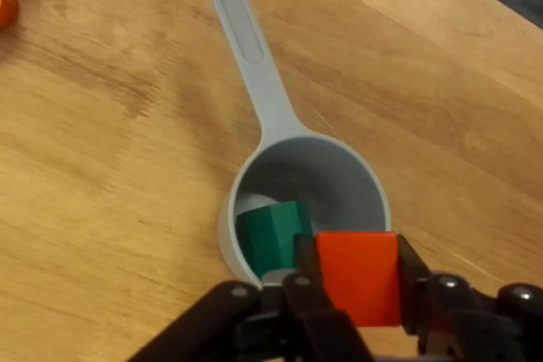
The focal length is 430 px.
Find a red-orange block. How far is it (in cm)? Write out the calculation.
Position in the image: (355, 252)
Edges: (356, 232), (361, 326)
Span in pixels = √((361 − 356)² + (326 − 232)²) = 94 px
Actual span ≈ 3.3 cm
Distance = focal length × actual span ÷ span in pixels = 430 × 3.3 ÷ 94 = 15.1 cm
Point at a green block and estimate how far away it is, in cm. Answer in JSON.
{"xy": [270, 224], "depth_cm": 23.5}
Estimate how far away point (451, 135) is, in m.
0.32
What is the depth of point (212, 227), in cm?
25.1
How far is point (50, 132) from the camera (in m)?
0.23
